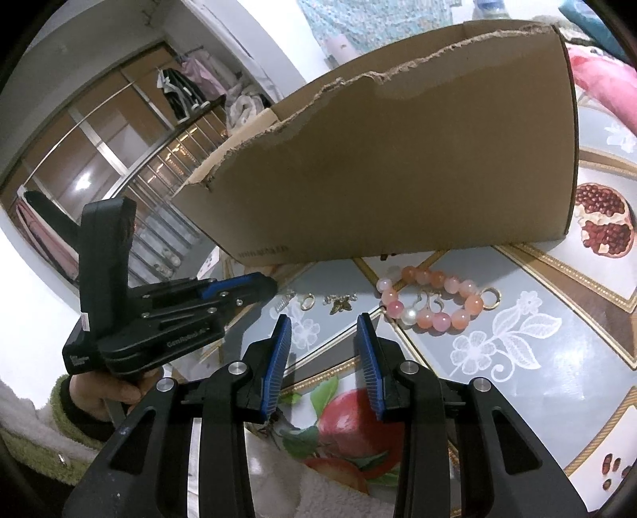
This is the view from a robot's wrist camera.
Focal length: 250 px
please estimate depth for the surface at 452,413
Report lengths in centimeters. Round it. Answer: 6
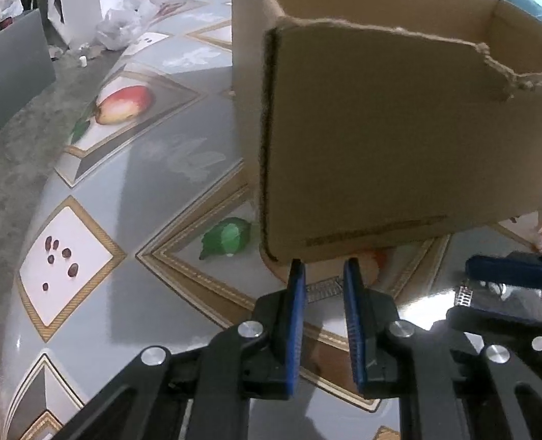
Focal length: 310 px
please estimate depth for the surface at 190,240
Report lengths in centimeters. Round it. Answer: 15
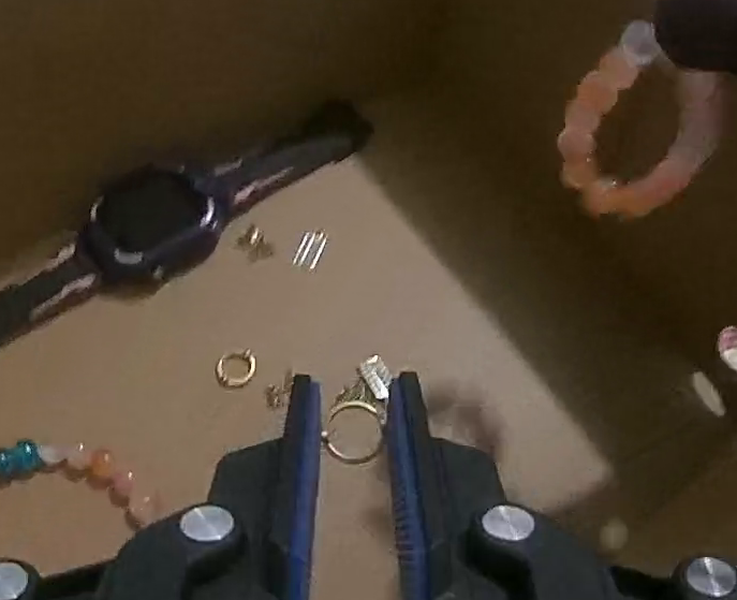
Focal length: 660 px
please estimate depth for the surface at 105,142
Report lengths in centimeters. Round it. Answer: 23
